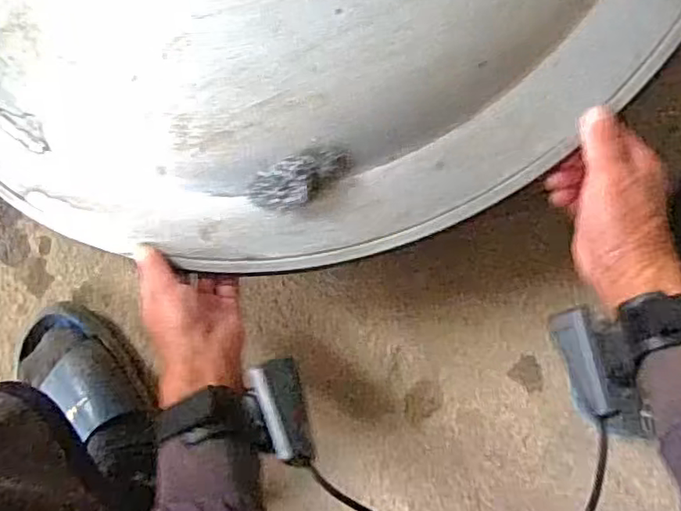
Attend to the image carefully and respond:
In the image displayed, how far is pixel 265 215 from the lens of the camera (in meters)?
0.503

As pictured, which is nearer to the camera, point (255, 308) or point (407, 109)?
point (407, 109)

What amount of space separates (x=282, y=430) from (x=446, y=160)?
0.229 meters

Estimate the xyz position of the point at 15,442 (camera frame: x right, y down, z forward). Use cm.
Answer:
(-22.2, 12.5, 42.7)

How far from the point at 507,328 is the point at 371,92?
0.264m

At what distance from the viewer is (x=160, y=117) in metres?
0.482

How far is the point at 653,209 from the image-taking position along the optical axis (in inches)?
16.46

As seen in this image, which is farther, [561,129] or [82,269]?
[82,269]

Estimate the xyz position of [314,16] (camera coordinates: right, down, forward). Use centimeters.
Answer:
(-1.9, -17.7, 43.9)

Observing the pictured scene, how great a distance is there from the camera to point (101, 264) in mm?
612

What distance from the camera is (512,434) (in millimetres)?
600

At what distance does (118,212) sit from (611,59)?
16.60 inches

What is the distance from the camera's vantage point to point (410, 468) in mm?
610

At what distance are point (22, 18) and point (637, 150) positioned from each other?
0.505m

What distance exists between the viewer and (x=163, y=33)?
0.463 m

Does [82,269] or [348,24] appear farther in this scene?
[82,269]

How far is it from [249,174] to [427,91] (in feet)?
0.505

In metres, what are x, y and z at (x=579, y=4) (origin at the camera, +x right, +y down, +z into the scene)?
(0.173, -0.183, 0.442)

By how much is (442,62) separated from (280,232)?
18.4 cm

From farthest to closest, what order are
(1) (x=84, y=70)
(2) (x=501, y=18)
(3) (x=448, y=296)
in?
(3) (x=448, y=296) → (1) (x=84, y=70) → (2) (x=501, y=18)

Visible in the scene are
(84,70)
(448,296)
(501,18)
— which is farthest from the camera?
(448,296)

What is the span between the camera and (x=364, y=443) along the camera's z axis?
0.609 metres

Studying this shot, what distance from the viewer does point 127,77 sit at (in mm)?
479
